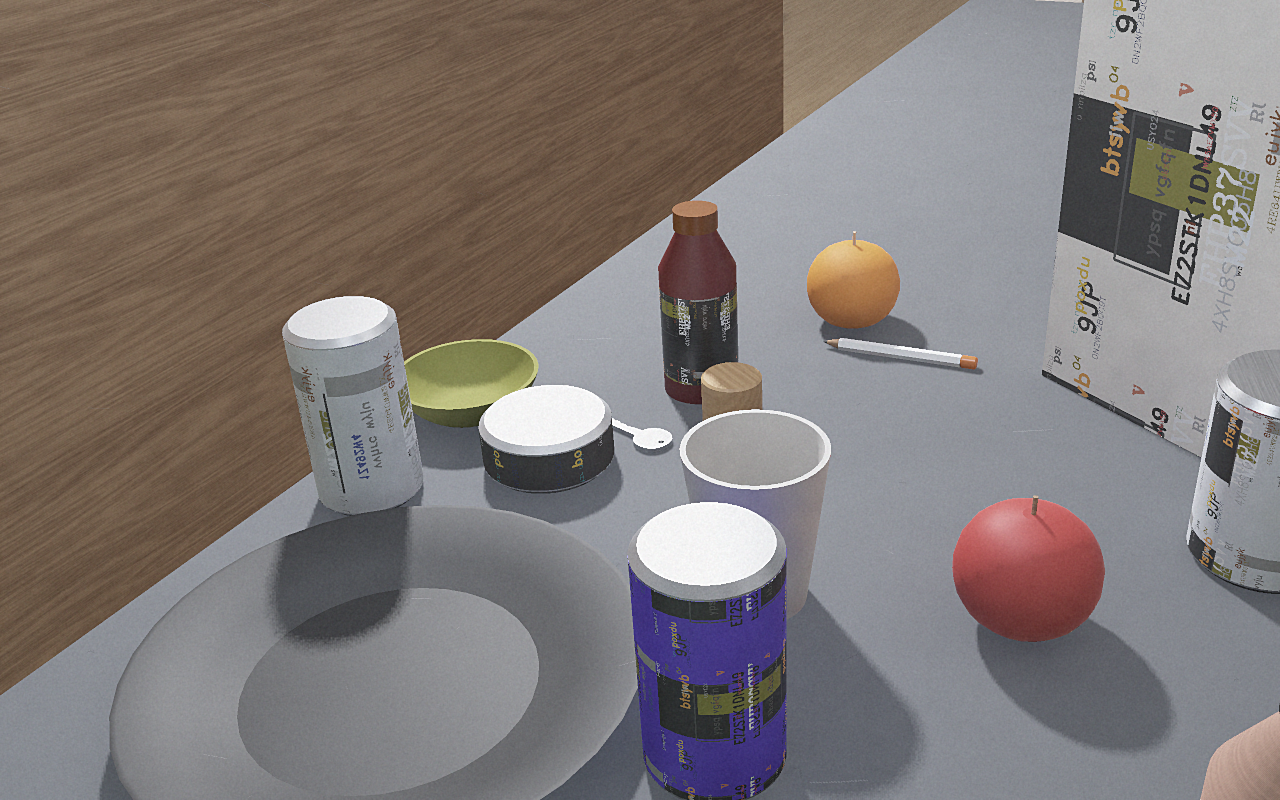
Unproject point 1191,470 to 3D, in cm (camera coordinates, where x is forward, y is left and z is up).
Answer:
(75.6, -33.5, -4.3)

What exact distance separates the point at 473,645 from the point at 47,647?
0.582 meters

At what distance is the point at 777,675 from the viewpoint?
52.7cm

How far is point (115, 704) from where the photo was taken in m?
0.598

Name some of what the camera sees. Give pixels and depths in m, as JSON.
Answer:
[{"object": "bowl", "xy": [466, 379], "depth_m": 0.896}, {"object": "bottle", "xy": [696, 301], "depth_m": 0.822}]

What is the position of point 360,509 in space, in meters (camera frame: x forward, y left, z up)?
(0.757, 0.170, -0.067)

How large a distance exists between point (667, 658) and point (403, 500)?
0.997ft

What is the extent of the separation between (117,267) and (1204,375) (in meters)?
0.830

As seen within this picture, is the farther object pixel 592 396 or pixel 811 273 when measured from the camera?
pixel 811 273

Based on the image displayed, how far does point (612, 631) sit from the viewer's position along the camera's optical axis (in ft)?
2.068

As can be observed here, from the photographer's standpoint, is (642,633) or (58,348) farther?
(58,348)

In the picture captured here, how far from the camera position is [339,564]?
0.703 metres

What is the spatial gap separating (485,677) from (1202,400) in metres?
0.458

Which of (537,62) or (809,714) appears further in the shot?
(537,62)

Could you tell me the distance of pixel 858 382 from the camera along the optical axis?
875mm

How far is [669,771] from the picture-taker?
54.5 centimetres

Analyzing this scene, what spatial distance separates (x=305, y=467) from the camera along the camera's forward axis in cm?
128.2

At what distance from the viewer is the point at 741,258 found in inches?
42.42
